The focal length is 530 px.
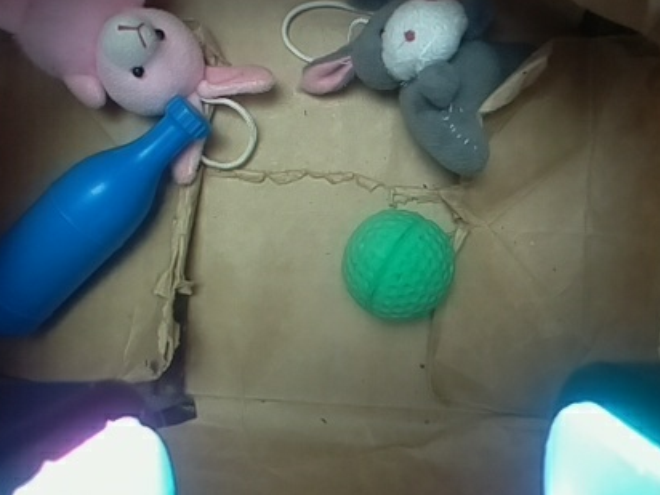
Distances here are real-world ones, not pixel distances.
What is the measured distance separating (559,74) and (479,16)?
0.042m

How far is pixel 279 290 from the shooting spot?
0.679ft

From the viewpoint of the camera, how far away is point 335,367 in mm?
205

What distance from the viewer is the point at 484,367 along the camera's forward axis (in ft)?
0.666

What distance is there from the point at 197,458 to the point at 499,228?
0.148m

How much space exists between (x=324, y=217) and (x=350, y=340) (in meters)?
0.048

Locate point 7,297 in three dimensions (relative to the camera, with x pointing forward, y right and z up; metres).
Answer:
(0.179, -0.111, -0.017)

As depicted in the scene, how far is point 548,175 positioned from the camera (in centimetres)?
20.3

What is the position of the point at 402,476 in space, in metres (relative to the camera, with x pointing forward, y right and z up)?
(0.201, 0.028, -0.087)

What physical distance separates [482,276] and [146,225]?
131 millimetres

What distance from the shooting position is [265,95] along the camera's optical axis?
8.06 inches

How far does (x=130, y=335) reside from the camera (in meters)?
0.201

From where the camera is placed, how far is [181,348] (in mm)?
209

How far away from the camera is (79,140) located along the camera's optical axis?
0.196 metres

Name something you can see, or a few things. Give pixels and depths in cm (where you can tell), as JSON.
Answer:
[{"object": "pink bunny", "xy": [112, 37]}, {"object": "green ball", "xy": [398, 265], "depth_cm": 17.5}, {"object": "blue bottle", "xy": [72, 237]}, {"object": "grey bunny", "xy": [433, 53]}]
